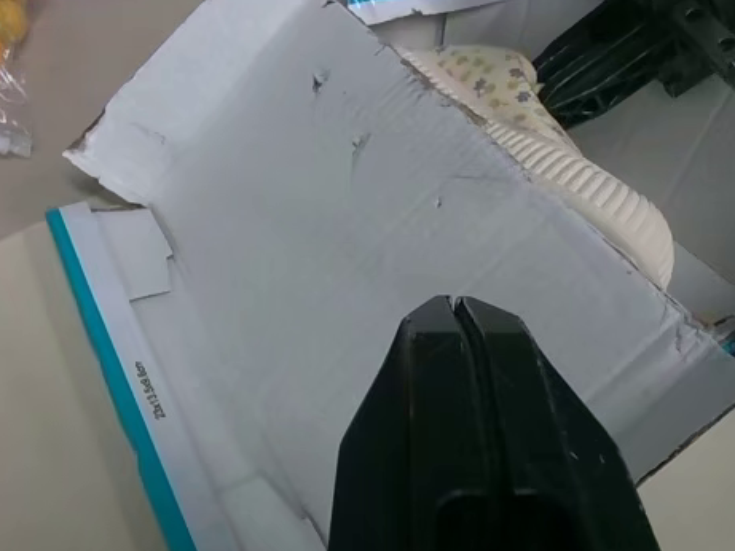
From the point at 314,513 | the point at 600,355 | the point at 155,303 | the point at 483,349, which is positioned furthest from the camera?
the point at 155,303

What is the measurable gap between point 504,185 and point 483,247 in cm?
1.8

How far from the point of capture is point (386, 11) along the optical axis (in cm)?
28.1

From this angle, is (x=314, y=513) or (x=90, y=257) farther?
(x=90, y=257)

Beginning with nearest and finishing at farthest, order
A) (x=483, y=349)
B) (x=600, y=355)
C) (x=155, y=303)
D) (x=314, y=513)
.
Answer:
(x=483, y=349)
(x=600, y=355)
(x=314, y=513)
(x=155, y=303)

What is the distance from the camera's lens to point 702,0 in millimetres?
233

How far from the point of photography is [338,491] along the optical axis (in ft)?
0.221

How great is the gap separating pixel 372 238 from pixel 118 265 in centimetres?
12.7

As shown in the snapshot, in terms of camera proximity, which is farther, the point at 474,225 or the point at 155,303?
the point at 155,303

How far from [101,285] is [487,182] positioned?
0.551ft

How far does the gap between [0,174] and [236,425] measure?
0.625 feet

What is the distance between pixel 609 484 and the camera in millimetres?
61

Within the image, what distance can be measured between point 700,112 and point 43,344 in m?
0.282

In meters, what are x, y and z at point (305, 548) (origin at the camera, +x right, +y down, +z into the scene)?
(-0.019, 0.085, 0.193)

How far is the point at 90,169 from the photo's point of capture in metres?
0.286

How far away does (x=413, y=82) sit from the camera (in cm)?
19.5

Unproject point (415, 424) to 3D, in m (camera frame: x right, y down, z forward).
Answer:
(0.005, 0.015, 0.064)

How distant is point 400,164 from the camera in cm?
19.0

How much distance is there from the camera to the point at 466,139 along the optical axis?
0.177 meters

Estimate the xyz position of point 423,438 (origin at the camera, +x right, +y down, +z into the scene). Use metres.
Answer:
(0.006, 0.016, 0.062)

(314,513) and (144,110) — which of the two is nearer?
(314,513)

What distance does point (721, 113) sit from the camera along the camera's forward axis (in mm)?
253

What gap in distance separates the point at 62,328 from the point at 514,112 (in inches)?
7.64
